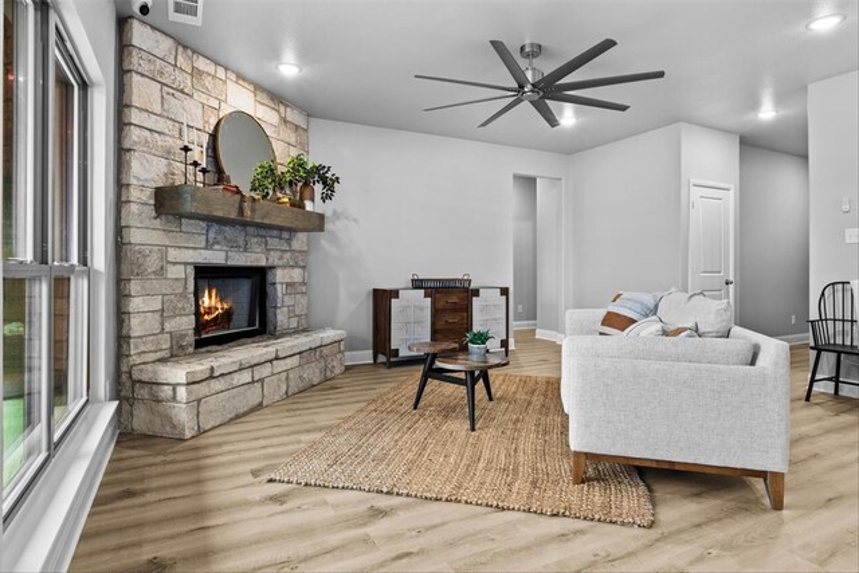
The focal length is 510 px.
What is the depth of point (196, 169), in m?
3.538
